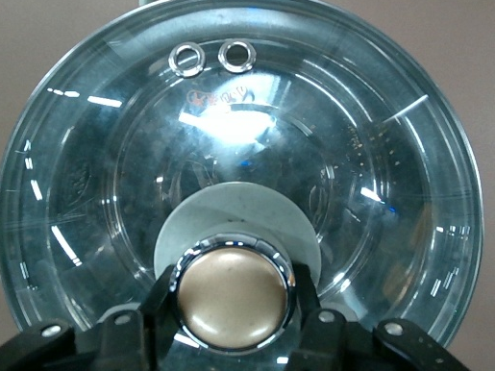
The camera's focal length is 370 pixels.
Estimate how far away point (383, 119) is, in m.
0.196
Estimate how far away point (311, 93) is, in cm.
20.1
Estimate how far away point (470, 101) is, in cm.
31.8
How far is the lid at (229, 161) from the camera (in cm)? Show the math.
Physical size ≈ 23.2 cm
Edges: (5, 153), (475, 171)
Apparent size = √((475 − 5)² + (171 − 153)²) = 470 px
Depth = focal length × physical size ÷ apparent size = 370 × 23.2 ÷ 470 = 18.3 cm
